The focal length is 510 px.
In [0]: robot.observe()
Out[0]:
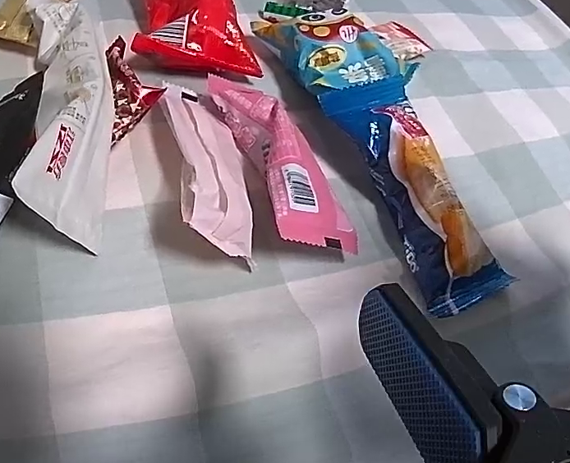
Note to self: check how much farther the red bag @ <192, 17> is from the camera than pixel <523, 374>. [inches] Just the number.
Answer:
2.5
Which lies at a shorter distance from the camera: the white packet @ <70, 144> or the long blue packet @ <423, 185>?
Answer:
white packet
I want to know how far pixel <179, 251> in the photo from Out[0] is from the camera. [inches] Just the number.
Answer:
10.7
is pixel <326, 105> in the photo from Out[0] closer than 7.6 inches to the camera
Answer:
nope
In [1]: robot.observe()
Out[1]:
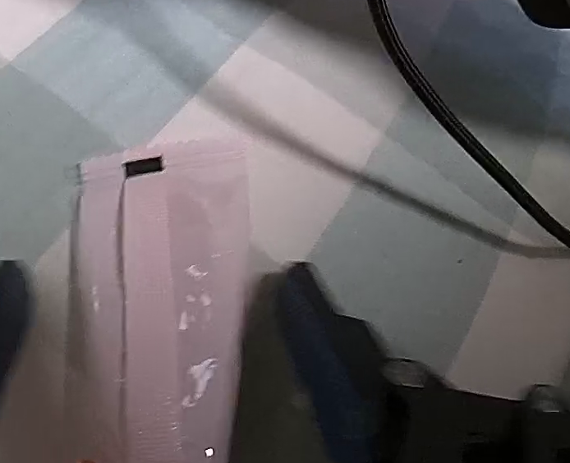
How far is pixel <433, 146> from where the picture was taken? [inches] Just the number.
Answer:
7.1
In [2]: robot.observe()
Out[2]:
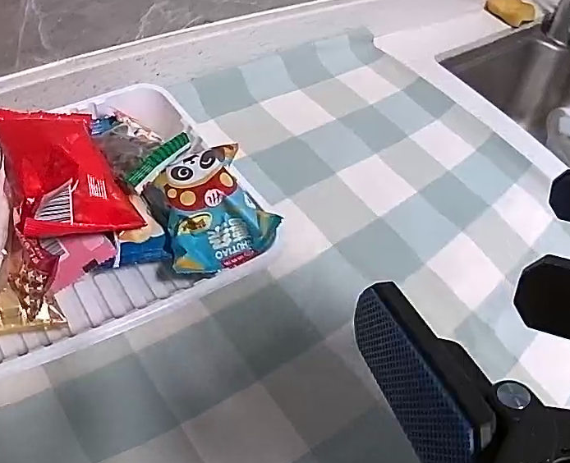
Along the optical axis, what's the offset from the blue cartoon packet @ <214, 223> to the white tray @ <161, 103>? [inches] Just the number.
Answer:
3.2
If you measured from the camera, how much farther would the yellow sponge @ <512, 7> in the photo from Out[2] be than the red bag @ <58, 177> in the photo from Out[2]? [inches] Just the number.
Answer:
24.1
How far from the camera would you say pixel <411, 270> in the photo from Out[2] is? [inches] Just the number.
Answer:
17.1
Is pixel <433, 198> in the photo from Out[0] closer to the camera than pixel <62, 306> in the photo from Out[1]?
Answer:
nope
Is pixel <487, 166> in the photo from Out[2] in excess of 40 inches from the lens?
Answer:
nope
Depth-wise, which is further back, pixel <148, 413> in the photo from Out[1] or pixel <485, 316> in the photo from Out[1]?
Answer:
pixel <485, 316> in the photo from Out[1]
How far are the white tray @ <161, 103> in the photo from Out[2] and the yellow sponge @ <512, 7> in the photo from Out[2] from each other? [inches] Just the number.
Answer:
33.6
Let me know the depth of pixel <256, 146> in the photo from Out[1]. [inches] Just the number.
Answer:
6.4
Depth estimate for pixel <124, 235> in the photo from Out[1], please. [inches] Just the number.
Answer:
5.0
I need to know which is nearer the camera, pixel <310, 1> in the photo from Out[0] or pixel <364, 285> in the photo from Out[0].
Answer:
pixel <364, 285> in the photo from Out[0]
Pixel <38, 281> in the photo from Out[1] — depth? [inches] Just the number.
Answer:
5.1
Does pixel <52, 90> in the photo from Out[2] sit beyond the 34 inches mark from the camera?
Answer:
nope
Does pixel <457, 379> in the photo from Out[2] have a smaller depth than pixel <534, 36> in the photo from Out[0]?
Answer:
yep
